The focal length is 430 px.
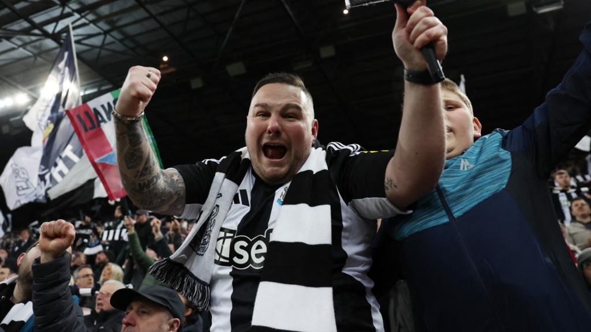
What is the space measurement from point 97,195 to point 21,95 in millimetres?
7437

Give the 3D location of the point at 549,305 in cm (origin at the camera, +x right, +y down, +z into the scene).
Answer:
(73, 40, 124)

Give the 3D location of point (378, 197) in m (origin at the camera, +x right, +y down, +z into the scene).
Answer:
(0.26, 0.10, 1.36)

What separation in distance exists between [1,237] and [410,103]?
9.73 metres

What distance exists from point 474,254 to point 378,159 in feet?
1.38

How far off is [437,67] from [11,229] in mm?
13463

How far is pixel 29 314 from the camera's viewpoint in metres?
2.71

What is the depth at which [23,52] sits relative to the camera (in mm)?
10156

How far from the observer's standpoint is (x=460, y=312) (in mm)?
1365

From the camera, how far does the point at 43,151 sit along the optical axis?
5492 millimetres

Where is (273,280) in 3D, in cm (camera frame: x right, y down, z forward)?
(-7, 35, 132)

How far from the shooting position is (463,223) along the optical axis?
1.41 meters

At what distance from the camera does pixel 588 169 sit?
7.12 m

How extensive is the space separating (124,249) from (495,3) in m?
7.88

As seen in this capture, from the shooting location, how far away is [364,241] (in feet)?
5.02

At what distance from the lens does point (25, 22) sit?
9141 millimetres

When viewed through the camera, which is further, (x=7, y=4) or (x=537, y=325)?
(x=7, y=4)

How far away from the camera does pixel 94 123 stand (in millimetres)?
4820

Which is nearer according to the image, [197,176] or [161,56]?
[197,176]

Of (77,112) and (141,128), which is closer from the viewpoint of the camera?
(141,128)

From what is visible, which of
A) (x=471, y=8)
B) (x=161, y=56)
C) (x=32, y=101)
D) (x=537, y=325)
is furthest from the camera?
(x=32, y=101)

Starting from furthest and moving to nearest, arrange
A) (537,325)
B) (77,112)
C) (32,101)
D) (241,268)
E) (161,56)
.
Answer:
(32,101) → (161,56) → (77,112) → (241,268) → (537,325)

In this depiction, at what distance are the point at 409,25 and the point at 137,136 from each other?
3.10 feet
